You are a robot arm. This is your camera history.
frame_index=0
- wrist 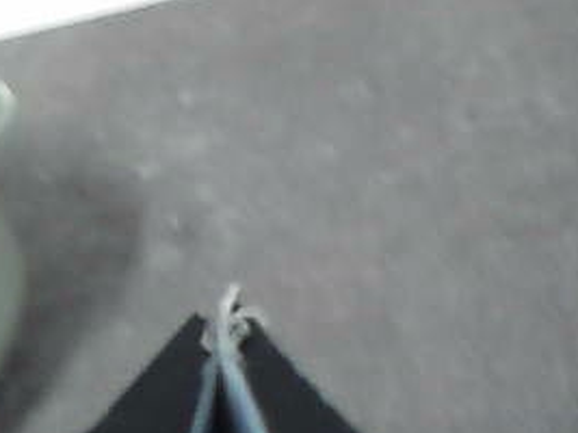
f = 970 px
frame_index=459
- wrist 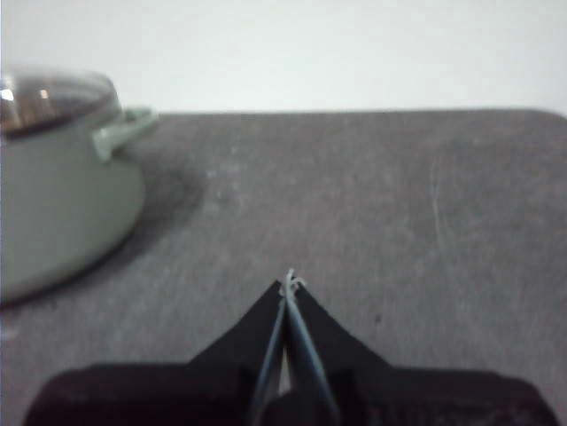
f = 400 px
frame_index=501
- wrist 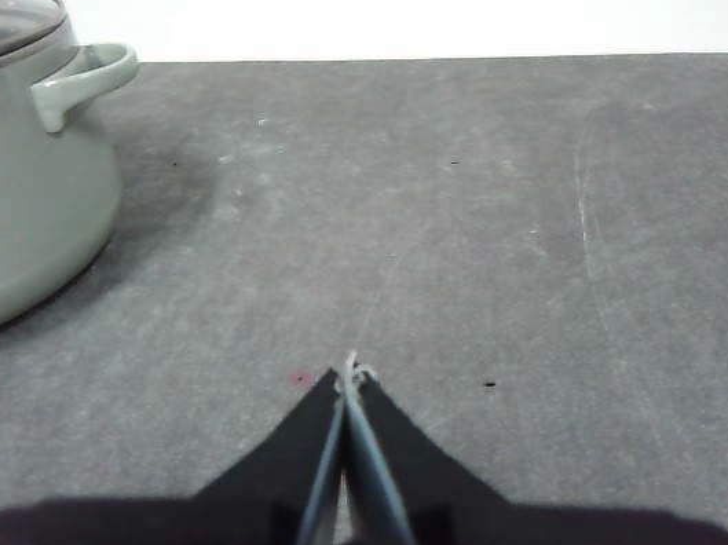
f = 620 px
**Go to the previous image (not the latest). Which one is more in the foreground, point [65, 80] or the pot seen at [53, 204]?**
pot seen at [53, 204]

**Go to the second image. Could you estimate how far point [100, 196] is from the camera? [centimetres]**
31.7

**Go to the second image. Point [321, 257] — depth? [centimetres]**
35.6

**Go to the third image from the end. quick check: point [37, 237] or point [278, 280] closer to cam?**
point [278, 280]

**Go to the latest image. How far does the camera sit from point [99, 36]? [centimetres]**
70.3

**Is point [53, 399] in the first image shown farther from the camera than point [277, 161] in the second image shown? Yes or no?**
no

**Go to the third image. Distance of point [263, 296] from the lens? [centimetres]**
34.5

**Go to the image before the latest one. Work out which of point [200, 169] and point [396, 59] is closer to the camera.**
point [200, 169]

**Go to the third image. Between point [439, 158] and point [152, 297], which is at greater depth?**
point [439, 158]

